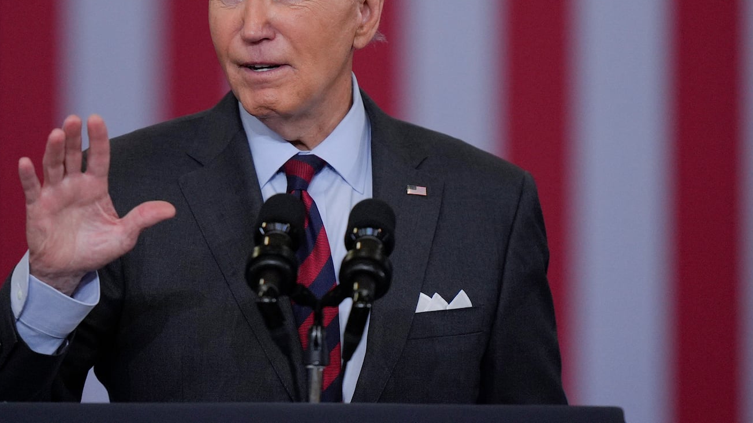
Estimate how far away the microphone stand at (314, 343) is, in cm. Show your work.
Edges: (314, 294), (309, 403)
Physical span parallel to the image plane ≈ 9.7 cm
Apparent span = √((314 - 309)² + (403 - 294)²) = 109 px
Focal length ≈ 9400 px
Distance from the camera = focal length × physical span / apparent span = 9400 × 9.7 / 109 = 836.5 cm
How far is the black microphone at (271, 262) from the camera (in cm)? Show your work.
Edges: (288, 193), (267, 327)
Physical span parallel to the image plane ≈ 12.0 cm
Apparent span = √((288 - 267)² + (327 - 193)²) = 136 px
Distance from the camera = focal length × physical span / apparent span = 9400 × 12.0 / 136 = 829.4 cm
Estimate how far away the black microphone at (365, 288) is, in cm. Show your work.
Edges: (362, 200), (346, 364)
Physical span parallel to the image plane ≈ 14.7 cm
Apparent span = √((362 - 346)² + (364 - 200)²) = 165 px
Distance from the camera = focal length × physical span / apparent span = 9400 × 14.7 / 165 = 837.5 cm
